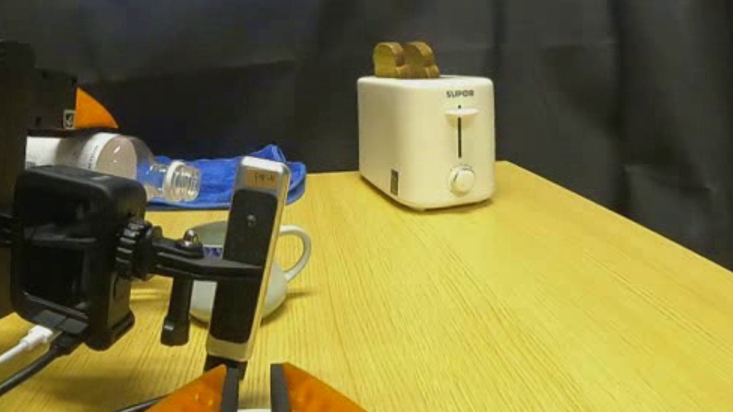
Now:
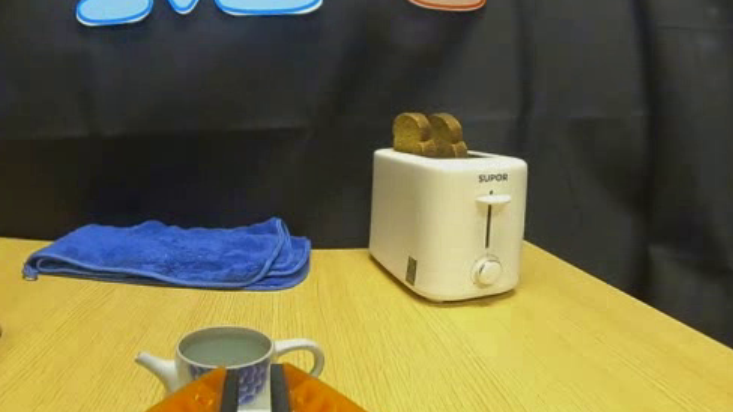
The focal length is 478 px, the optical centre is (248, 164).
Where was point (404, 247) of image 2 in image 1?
[387, 162]
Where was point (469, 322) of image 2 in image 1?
[449, 228]
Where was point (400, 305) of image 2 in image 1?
[387, 217]
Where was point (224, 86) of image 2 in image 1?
[217, 30]
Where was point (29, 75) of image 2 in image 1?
[37, 33]
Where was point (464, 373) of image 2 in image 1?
[441, 262]
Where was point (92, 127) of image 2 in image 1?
[99, 75]
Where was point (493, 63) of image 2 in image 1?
out of view
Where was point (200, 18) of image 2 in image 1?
out of view
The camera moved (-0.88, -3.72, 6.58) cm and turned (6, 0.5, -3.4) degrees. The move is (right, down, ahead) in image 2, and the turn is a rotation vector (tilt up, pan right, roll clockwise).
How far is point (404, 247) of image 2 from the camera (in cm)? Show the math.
Same point in image 1: (387, 162)
Lens distortion: too large to triangulate
Estimated depth ≈ 49.8 cm
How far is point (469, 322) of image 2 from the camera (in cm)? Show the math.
Same point in image 1: (449, 228)
Lens distortion: too large to triangulate
Estimated depth ≈ 40.1 cm
